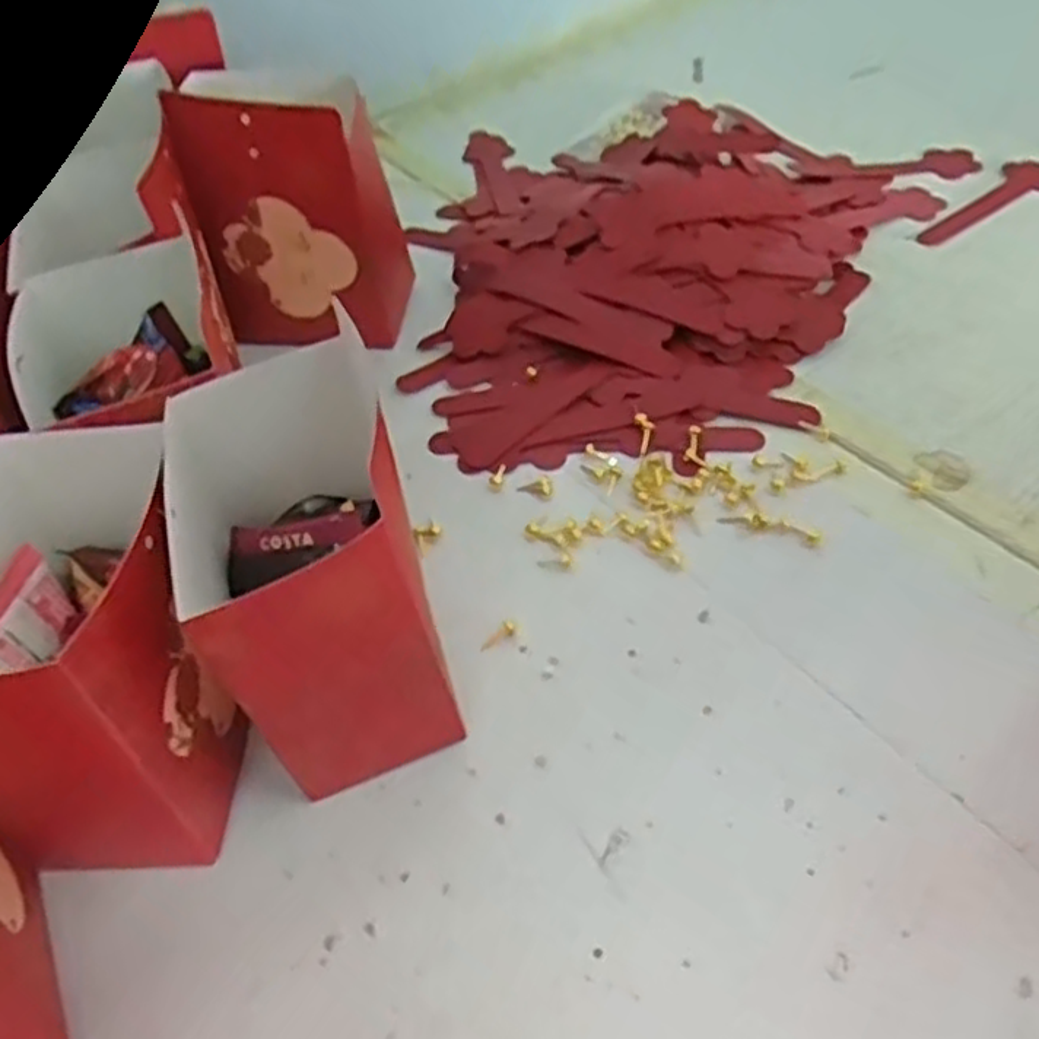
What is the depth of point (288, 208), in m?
0.49
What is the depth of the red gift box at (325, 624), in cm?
35.8
